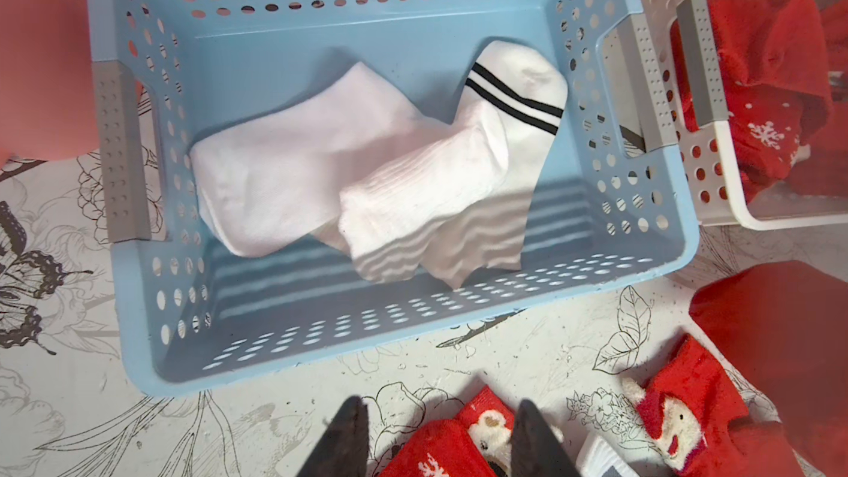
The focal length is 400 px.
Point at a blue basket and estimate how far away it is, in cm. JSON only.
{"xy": [235, 12], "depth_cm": 26.2}
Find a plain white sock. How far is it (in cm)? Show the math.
Pixel: (275, 166)
Edge pixels: (200, 214), (415, 107)
Span in the image = √((415 - 200)² + (214 - 107)²) = 240 px
Real span ≈ 14.5 cm
Distance = focal length · real span / span in the image = 400 · 14.5 / 240 = 24.2 cm
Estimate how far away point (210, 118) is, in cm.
26.5
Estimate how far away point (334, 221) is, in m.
0.262
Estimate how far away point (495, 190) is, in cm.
29.2
